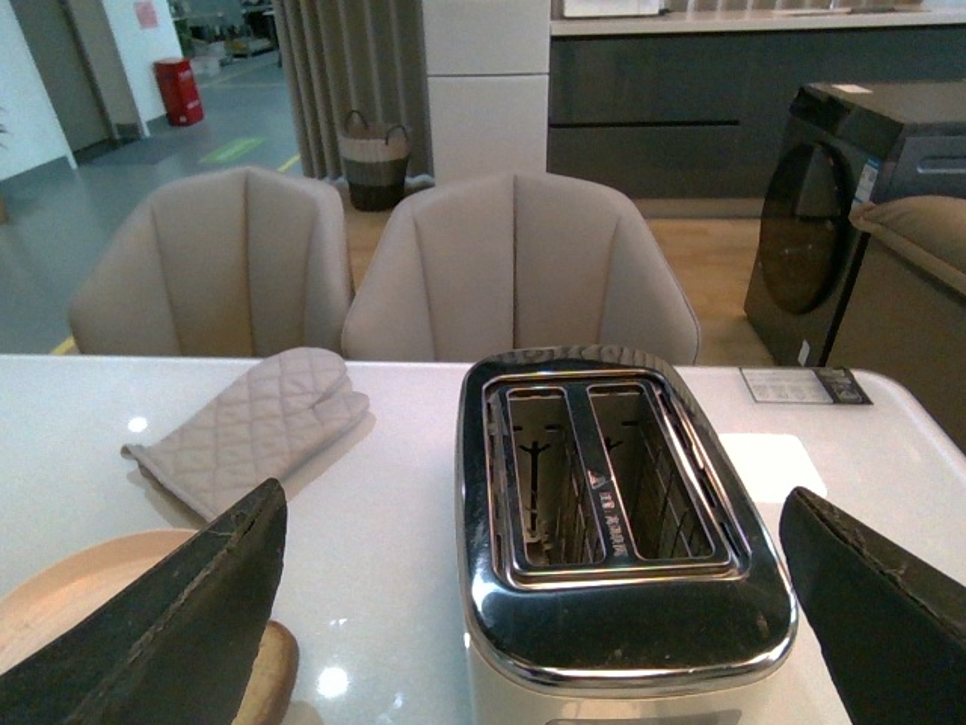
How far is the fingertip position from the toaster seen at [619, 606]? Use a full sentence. The separation between the fingertips and the toaster seen at [619, 606] measures 19 cm.
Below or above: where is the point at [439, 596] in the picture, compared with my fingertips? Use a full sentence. The point at [439, 596] appears below the fingertips in the picture.
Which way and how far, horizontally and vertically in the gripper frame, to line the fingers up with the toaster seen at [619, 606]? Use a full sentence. The sideways and vertical offset from the gripper's axis to the toaster seen at [619, 606] is 5 cm to the right and 15 cm down.
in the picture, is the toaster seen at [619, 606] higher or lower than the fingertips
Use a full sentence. In the picture, the toaster seen at [619, 606] appears lower than the fingertips.
